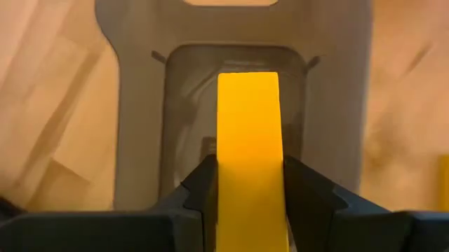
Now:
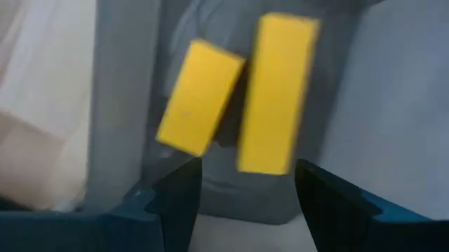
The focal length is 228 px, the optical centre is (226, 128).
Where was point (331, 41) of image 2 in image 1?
[287, 101]
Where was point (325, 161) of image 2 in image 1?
hidden
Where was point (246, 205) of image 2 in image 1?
hidden
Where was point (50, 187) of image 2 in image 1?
hidden
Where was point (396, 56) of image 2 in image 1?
[346, 110]
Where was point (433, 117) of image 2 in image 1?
[393, 162]
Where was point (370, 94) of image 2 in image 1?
[327, 142]
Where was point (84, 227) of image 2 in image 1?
on the gripper
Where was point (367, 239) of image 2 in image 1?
on the gripper
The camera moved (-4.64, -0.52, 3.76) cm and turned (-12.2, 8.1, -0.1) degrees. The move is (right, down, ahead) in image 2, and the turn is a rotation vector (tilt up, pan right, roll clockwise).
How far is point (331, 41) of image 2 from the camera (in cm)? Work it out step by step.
In image 1: (287, 101)
Lens distortion: small
Without the rotation = (287, 101) rotated by (12.2, -8.1, 0.1) degrees = (256, 51)
Disparity in x = 256 - 331 = -75 px
Pixels from centre = 256 - 226 = 30 px
Depth = (focal length * move right - pixels from centre * move ahead) / disparity = (228 * (-4.64) - 30 * 3.76) / (-75) = (-1057.92 - 112.8) / (-75) = -1170.72 / (-75) = 15.6 cm
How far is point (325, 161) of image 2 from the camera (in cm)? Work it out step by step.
In image 1: hidden, so can't triangulate
Estimated depth ≈ 17.1 cm
